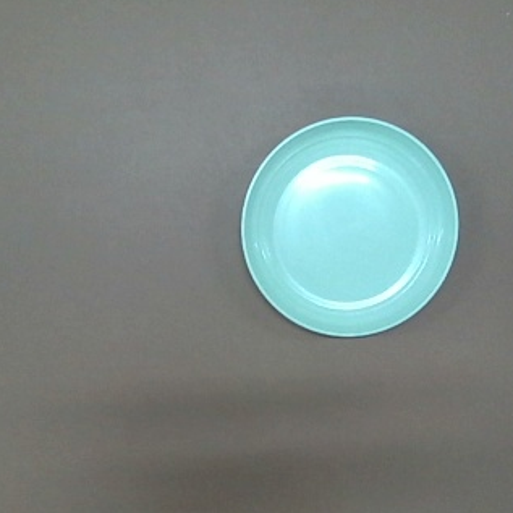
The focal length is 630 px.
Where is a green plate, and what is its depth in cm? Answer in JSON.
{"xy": [351, 204], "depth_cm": 58.4}
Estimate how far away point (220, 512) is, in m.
0.636
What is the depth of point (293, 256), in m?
0.590
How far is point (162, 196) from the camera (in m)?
0.589
